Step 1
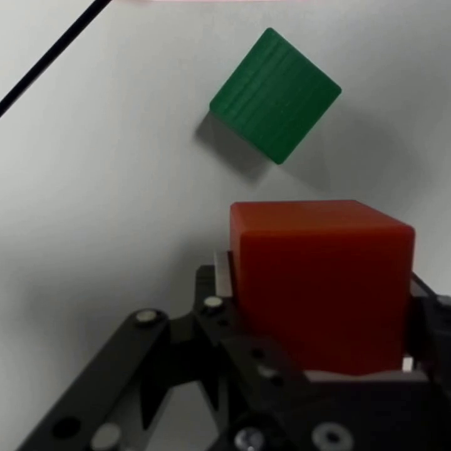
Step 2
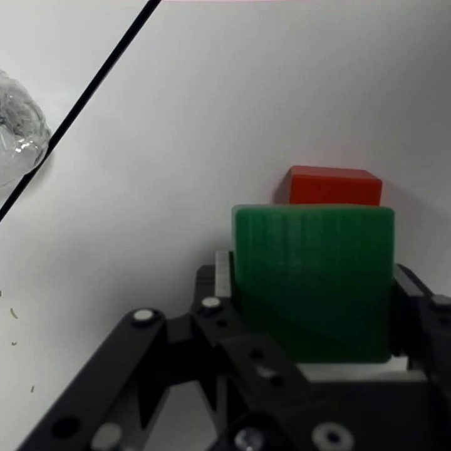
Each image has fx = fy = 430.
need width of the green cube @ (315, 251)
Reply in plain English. The real width of the green cube @ (315, 251) is roughly 51 millimeters.
